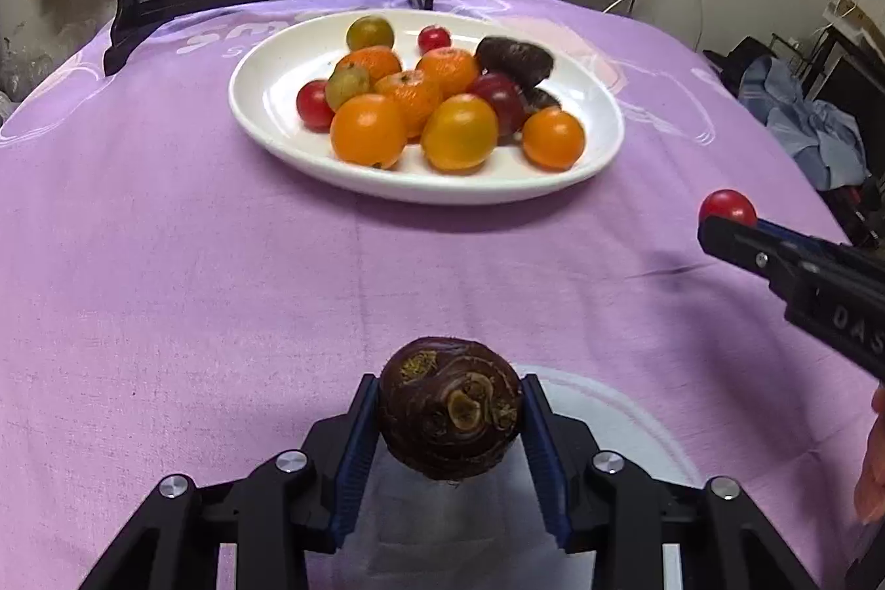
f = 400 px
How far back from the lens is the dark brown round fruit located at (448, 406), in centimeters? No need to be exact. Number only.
10

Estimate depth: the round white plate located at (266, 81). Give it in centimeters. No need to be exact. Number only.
22

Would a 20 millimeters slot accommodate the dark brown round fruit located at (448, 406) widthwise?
Nope.

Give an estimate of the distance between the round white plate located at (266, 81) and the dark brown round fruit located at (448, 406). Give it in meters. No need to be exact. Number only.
0.24

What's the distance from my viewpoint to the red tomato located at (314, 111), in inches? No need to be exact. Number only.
8

